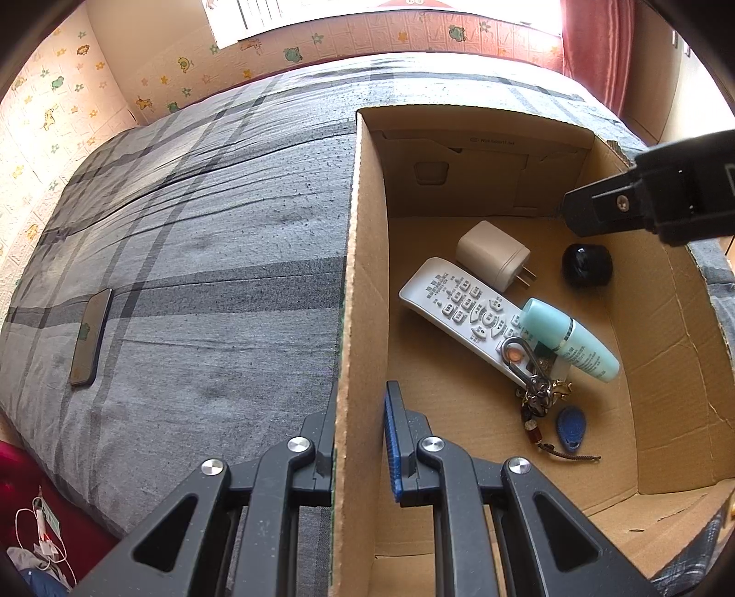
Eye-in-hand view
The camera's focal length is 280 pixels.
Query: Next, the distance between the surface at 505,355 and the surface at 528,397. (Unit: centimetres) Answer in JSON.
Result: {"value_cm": 3.1}
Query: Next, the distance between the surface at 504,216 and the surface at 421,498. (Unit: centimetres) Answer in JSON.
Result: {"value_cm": 26.6}
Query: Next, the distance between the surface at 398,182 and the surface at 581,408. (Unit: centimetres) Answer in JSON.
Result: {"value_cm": 23.6}
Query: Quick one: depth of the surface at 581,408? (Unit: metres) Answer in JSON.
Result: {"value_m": 0.153}
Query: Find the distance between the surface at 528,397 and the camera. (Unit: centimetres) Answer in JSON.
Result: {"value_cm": 14.9}
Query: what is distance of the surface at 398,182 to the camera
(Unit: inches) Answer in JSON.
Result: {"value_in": 8.9}
